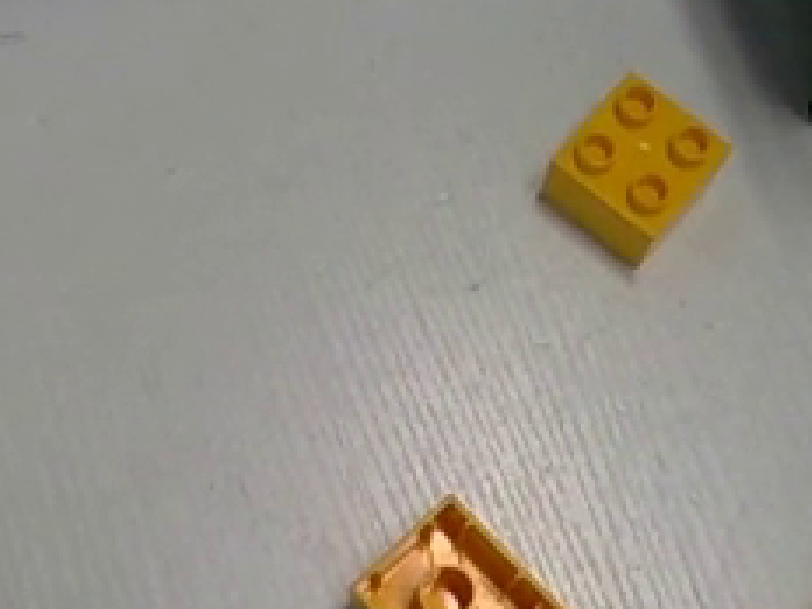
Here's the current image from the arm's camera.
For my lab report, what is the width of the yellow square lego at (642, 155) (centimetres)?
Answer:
3.2 centimeters
